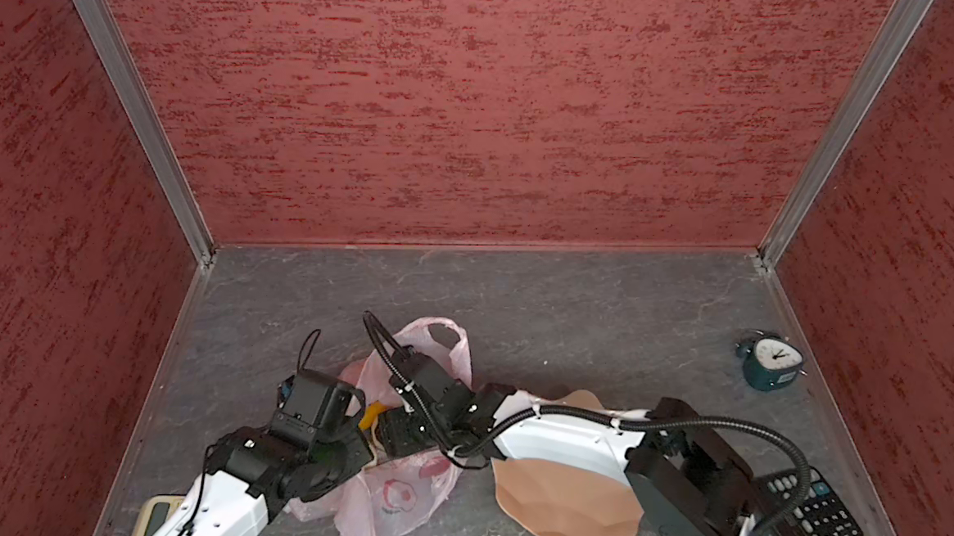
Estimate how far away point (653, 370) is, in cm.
106.1
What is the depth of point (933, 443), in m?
0.855
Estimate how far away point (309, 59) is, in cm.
94.5
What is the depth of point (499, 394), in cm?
68.7
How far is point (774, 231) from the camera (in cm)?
123.0
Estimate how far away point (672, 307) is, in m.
1.153
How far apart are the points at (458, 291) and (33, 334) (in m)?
0.683
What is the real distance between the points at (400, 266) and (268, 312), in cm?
27.4
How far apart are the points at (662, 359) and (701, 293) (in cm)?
19.1
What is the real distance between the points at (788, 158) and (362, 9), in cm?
80.7
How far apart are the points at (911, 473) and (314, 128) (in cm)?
110.3
